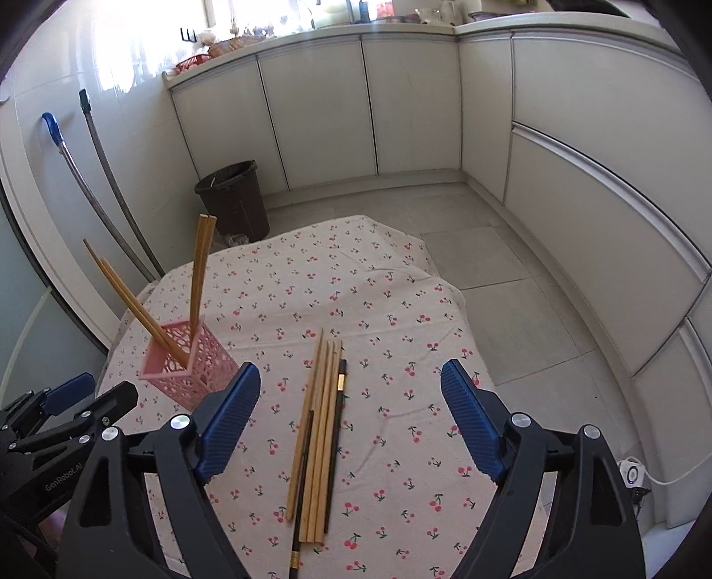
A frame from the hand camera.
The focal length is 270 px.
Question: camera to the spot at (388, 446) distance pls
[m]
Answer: 0.240m.

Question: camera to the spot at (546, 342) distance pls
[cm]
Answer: 55.0cm.

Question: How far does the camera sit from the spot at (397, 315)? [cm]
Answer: 35.7cm.

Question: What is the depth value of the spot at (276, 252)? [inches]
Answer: 19.3in.

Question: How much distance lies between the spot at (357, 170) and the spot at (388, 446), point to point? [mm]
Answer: 1116mm.

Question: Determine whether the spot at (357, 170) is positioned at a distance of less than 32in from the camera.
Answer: No.

